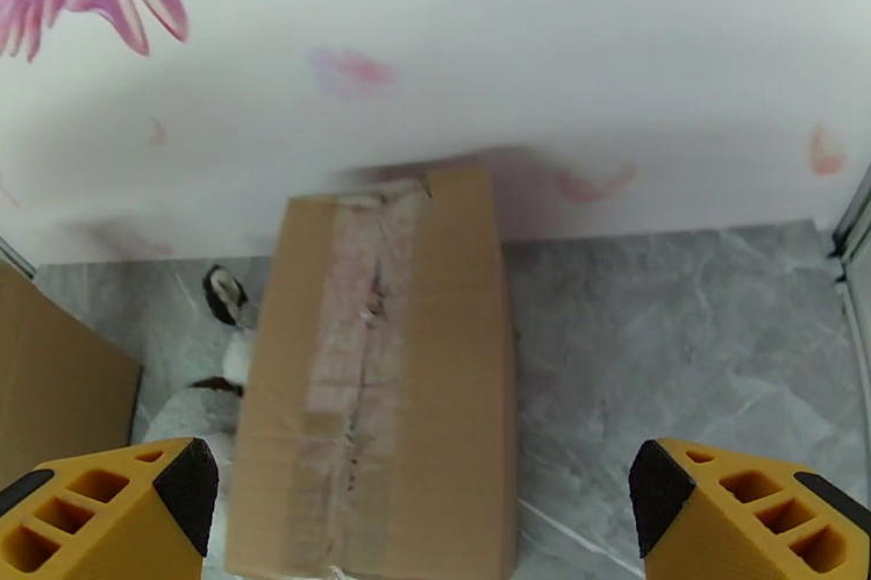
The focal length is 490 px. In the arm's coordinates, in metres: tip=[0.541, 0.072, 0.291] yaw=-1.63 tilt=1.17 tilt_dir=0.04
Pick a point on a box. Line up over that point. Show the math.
Box: at (375, 467)
Going straight down, the gripper lands at: (489, 515)
Gap right in the picture ≈ -0.050 m
Gap up in the picture ≈ 0.024 m
Picture right, in the arm's axes = (cos(yaw), sin(yaw)) = (cos(-1.63), sin(-1.63)) = (-0.059, -0.998)
Picture up, in the arm's axes = (-sin(yaw), cos(yaw)) = (0.998, -0.059)
Move = gap right × picture right + gap up × picture up = -0.050 × (-0.059, -0.998) + 0.024 × (0.998, -0.059) = (0.027, 0.048) m
Goal = tip + move = (0.541, 0.072) + (0.027, 0.048) = (0.568, 0.120) m
Distance to move = √(0.027² + 0.048²) = 0.055 m
Lined up before the move (within 0.02 m)? 0.055 ≥ 0.02, so no
